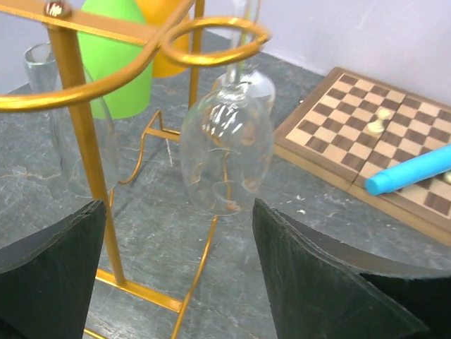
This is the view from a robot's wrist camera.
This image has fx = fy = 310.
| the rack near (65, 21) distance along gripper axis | 2.5 cm. |
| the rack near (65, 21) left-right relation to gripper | Left. |
